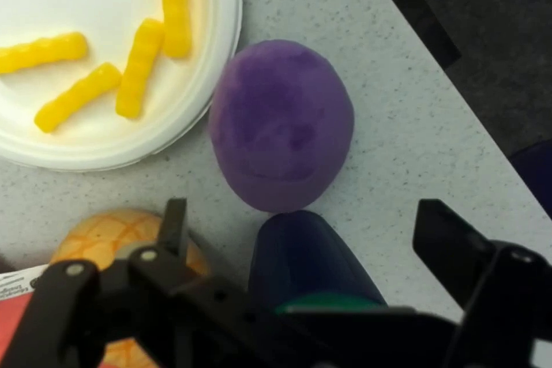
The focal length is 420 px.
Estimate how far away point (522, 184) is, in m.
0.263
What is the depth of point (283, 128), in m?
0.177
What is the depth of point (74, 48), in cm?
20.6
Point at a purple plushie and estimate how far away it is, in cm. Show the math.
Position in the image: (281, 116)
Edges: (210, 109), (350, 144)
Size in pixels = sqrt((350 - 210)**2 + (144 - 109)**2) = 144 px
Actual size ~ 6.6 cm
Depth = focal length * actual size / size in pixels = 420 * 6.6 / 144 = 19.2 cm
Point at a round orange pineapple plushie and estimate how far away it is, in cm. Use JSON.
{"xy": [117, 227], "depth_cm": 22.7}
